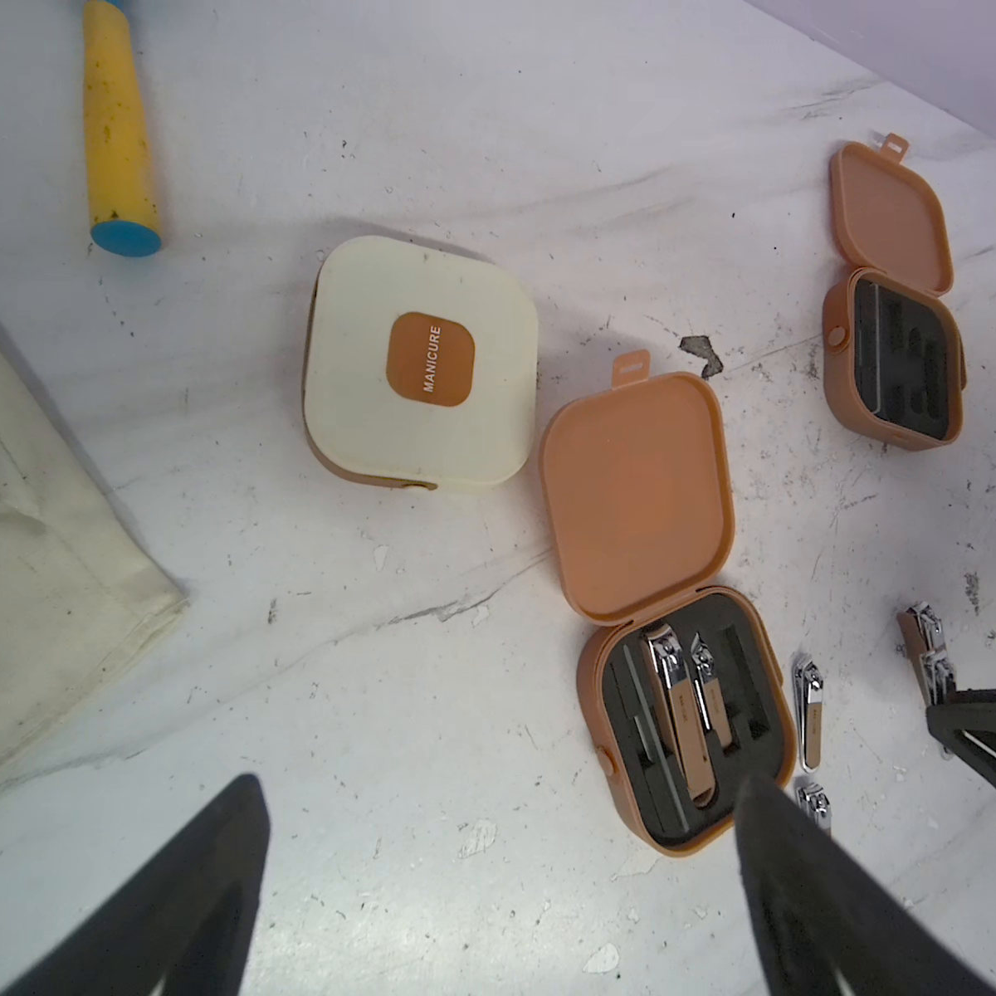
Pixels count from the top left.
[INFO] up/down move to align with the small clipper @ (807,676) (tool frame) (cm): down: 14.9
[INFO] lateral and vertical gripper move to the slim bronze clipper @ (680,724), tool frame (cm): right: 8.6, then down: 13.8
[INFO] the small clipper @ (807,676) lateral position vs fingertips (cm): right: 17.3
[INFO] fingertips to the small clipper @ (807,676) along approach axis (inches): 7.2
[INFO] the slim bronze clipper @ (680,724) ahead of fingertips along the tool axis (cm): 14.1
